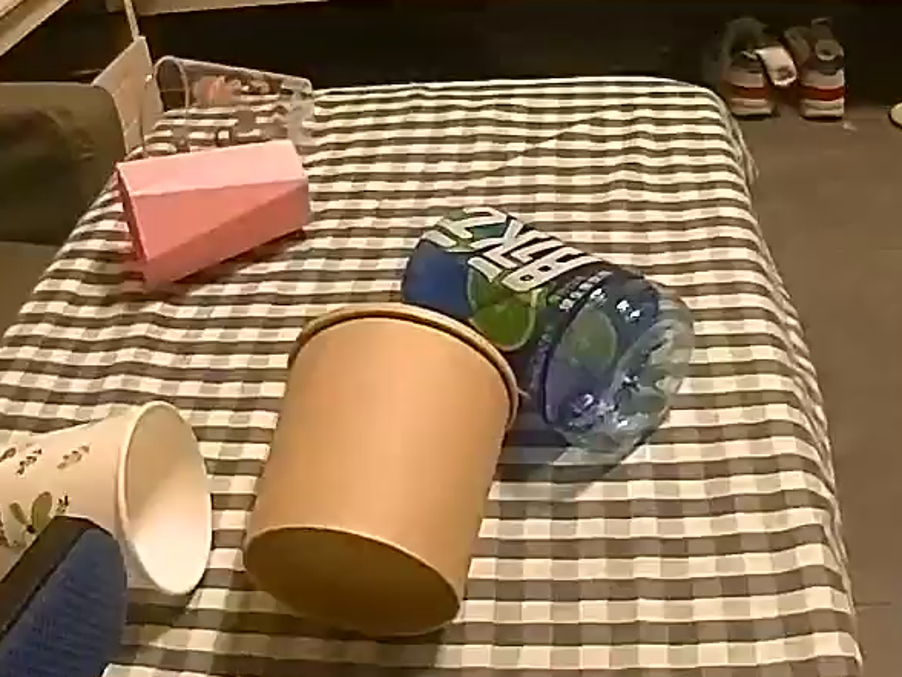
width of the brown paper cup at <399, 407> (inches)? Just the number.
3
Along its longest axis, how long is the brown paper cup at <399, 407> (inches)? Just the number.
4
